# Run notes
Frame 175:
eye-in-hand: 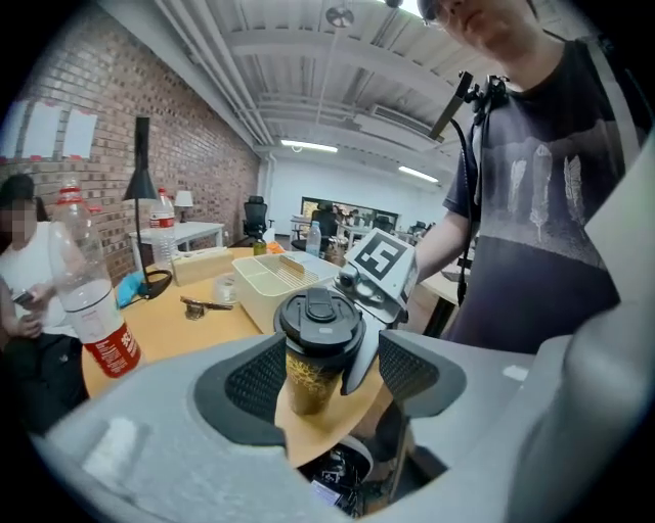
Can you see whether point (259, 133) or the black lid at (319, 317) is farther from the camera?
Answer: point (259, 133)
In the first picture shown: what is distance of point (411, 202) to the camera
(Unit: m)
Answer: 4.71 metres
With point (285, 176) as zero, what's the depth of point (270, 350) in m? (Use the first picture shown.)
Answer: -4.15 metres
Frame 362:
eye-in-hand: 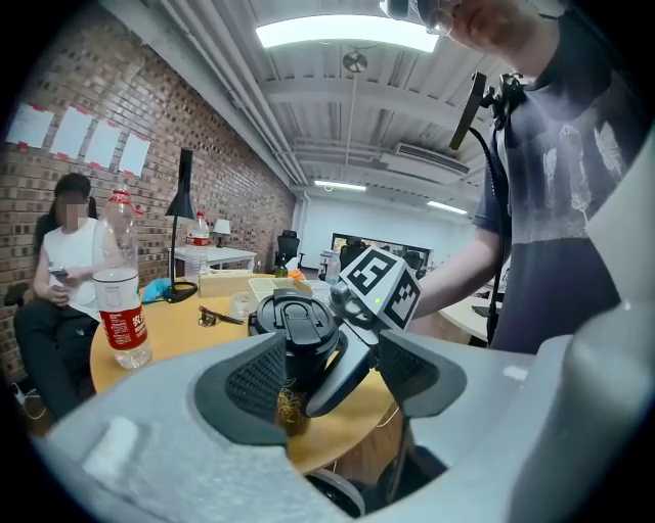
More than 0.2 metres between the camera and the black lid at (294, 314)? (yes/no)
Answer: no
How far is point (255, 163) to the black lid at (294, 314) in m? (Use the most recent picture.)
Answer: 3.13 metres
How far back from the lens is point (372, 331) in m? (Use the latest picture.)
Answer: 0.15 metres
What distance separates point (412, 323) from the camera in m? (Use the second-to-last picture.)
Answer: 1.64 metres
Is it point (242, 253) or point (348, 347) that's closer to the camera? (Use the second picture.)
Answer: point (348, 347)
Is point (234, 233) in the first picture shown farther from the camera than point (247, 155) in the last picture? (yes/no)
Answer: yes
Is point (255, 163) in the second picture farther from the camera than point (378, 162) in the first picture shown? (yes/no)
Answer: no
